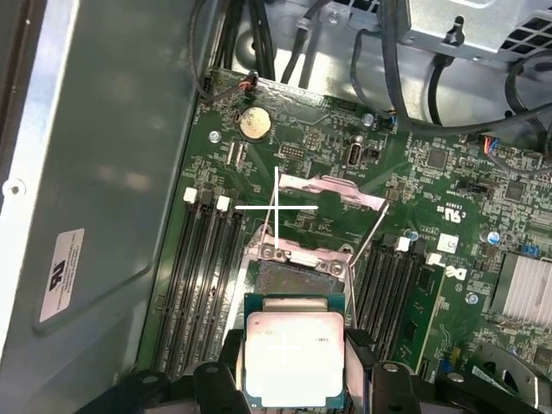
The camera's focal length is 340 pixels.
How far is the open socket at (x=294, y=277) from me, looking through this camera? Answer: 22.7 cm
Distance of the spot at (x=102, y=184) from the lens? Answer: 13.0 cm
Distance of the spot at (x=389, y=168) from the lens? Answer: 23.0 cm
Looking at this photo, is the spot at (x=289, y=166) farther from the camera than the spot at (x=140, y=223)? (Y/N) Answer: Y
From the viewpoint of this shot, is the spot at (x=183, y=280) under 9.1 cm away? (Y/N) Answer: N
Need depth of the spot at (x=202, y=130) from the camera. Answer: 22.6 cm
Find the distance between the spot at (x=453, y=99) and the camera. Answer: 24.1 cm
